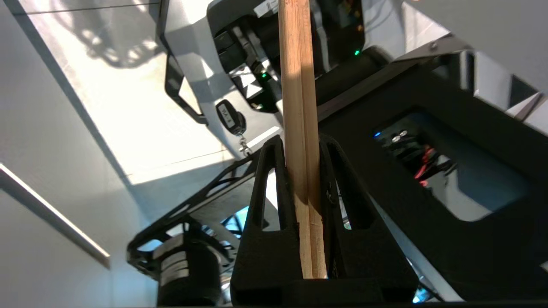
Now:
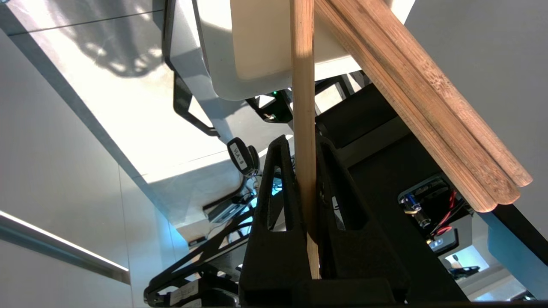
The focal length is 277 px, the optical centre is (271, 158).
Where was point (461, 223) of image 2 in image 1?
[434, 179]
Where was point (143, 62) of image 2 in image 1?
[137, 53]
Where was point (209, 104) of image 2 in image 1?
[199, 86]
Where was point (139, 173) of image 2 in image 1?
[124, 173]
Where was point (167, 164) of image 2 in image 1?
[154, 164]
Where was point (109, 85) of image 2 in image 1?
[101, 75]
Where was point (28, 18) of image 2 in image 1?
[29, 0]
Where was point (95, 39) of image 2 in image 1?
[91, 27]
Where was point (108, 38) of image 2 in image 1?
[104, 26]
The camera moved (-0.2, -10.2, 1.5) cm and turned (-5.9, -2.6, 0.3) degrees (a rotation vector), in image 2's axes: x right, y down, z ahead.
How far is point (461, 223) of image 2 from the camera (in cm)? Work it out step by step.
Match in image 1: (434, 179)
Lens distortion: small
Corrected for the turn = (434, 179) rotated by (5.9, 2.6, -0.3) degrees = (451, 150)
Disparity in y = 150 − 223 = -73 px
Pixels from centre = 150 − 158 = -8 px
Depth = (focal length × move down − pixels from centre × move ahead) ÷ disparity = (277 × (-10.2) − (-8) × 1.5) ÷ (-73) = (-2825.4 − (-12)) ÷ (-73) = -2813.4 ÷ (-73) = 38.5 cm
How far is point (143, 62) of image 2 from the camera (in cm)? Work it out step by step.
Match in image 1: (137, 53)
Lens distortion: small
Corrected for the turn = (137, 53) rotated by (5.9, 2.6, -0.3) degrees = (146, 22)
Disparity in y = 22 − 62 = -40 px
Pixels from centre = 22 − 158 = -136 px
Depth = (focal length × move down − pixels from centre × move ahead) ÷ disparity = (277 × (-10.2) − (-136) × 1.5) ÷ (-40) = (-2825.4 − (-204)) ÷ (-40) = -2621.4 ÷ (-40) = 65.5 cm
